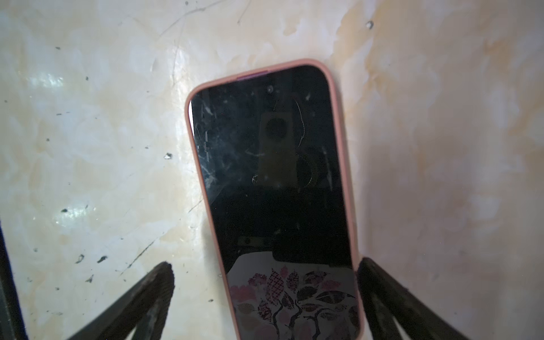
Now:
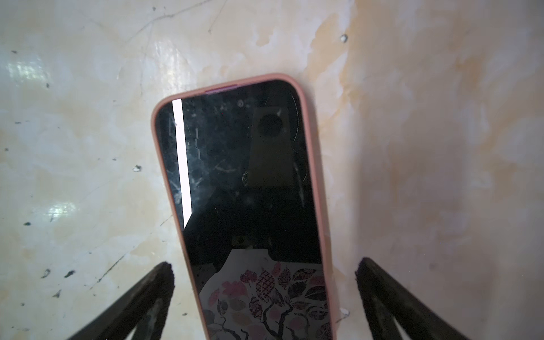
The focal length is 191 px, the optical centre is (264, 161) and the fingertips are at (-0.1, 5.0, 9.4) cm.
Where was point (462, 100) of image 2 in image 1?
[489, 83]
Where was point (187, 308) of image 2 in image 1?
[213, 294]
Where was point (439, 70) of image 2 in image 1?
[466, 53]
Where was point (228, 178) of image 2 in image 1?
[257, 162]
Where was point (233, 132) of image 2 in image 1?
[262, 117]
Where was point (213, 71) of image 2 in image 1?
[241, 61]
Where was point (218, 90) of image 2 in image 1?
[250, 77]
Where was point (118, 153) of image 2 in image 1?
[150, 141]
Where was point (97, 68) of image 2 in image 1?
[132, 61]
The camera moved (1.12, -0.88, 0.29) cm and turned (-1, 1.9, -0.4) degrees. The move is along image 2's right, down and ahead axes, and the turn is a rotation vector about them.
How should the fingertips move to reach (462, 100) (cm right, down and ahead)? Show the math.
In image 1: (489, 83)
Lens distortion: small
Corrected for the turn = (489, 83) rotated by (1, -1.9, 0.4) degrees = (476, 84)
Disparity in y = 84 - 100 = -16 px
Pixels from centre = 84 - 161 = -77 px
Depth = (focal length · move down - pixels from centre · move ahead) / disparity = (191 · (-0.88) - (-77) · 0.29) / (-16) = (-168.08 - (-22.33)) / (-16) = -145.75 / (-16) = 9.1 cm
Right of the camera ≈ 9.5 cm
Down from the camera ≈ -2.7 cm
From the fingertips = (right, down, depth) - fingertips = (9.5, -2.7, 9.1) - (-0.1, 5.0, 9.4) = (9.6, -7.7, -0.3) cm
Is that point where the fingertips would close? no
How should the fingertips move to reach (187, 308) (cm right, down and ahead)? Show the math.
In image 1: (213, 294)
Lens distortion: small
Corrected for the turn = (213, 294) rotated by (1, -1.9, 0.4) degrees = (206, 290)
Disparity in x = 206 - 187 = 19 px
Pixels from centre = 206 - 264 = -58 px
Depth = (focal length · move right - pixels from centre · move ahead) / disparity = (191 · 1.12 - (-58) · 0.29) / 19 = (213.92 - (-16.82)) / 19 = 230.74 / 19 = 12.1 cm
Right of the camera ≈ -4.9 cm
Down from the camera ≈ 8.7 cm
From the fingertips = (right, down, depth) - fingertips = (-4.9, 8.7, 12.1) - (-0.1, 5.0, 9.4) = (-4.8, 3.7, 2.7) cm
Is that point where the fingertips would close? no
